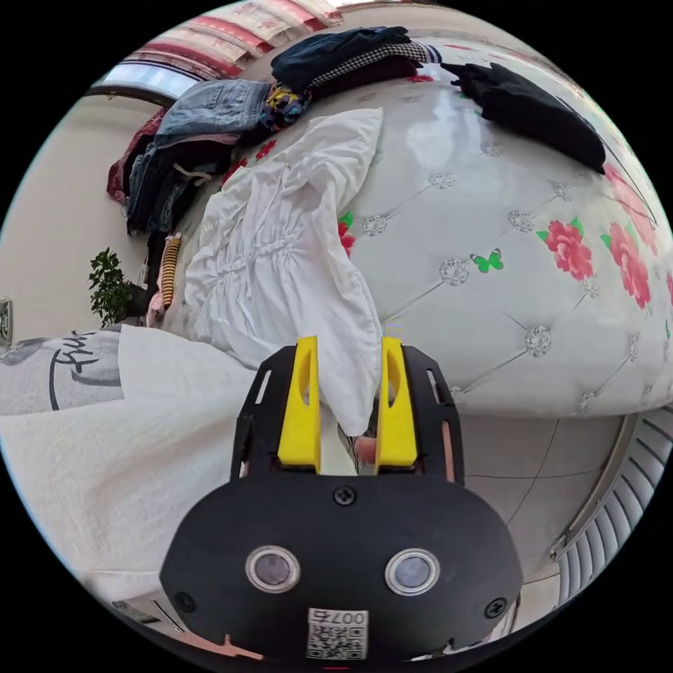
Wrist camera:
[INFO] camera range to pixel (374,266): 24 cm
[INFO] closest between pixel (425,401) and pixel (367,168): Pixel (425,401)
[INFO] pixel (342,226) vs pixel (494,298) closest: Pixel (494,298)
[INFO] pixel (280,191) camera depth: 32 cm
